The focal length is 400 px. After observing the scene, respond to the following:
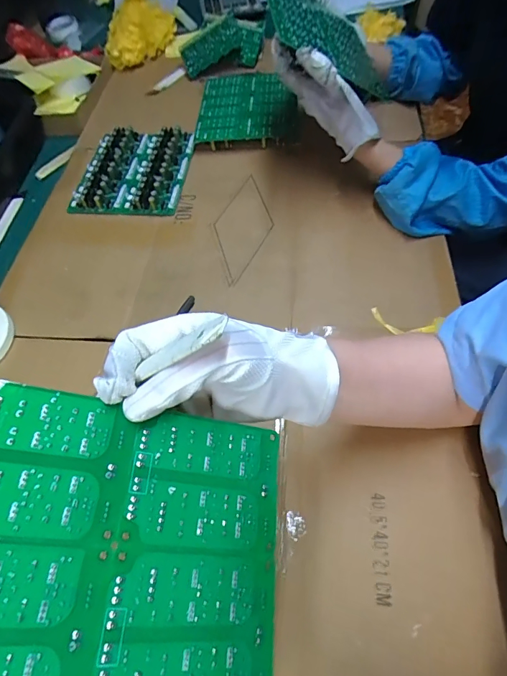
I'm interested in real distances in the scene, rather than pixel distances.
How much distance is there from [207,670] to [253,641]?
1.02 inches

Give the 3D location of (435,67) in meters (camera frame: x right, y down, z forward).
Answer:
(0.323, -0.481, 0.714)

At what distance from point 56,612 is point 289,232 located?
19.81 inches

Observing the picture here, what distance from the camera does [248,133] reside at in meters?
0.677

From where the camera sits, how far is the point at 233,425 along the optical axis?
247mm

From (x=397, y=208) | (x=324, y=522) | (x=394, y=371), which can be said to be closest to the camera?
(x=394, y=371)

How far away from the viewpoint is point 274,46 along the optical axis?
0.490 metres

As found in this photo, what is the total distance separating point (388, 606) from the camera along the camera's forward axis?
335 mm

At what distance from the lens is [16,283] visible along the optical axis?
56.1 centimetres

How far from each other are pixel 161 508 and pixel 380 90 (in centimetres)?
57.8

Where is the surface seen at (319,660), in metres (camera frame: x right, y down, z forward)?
(0.052, 0.254, 0.317)

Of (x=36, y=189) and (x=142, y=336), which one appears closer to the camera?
(x=142, y=336)

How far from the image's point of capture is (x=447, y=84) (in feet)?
2.406

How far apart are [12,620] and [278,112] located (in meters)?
0.755

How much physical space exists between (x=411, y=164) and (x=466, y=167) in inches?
3.33

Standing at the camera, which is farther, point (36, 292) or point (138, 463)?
point (36, 292)

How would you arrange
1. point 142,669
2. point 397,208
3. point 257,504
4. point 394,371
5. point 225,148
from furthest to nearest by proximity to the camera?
point 225,148, point 397,208, point 394,371, point 257,504, point 142,669

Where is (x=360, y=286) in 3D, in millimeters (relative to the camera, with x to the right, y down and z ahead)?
(145, -69, 545)

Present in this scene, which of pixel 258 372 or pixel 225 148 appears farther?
pixel 225 148

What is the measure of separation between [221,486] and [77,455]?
80 mm

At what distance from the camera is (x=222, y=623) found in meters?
0.201

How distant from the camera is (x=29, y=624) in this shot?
0.558 ft

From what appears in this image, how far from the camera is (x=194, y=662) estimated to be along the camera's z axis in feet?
0.621
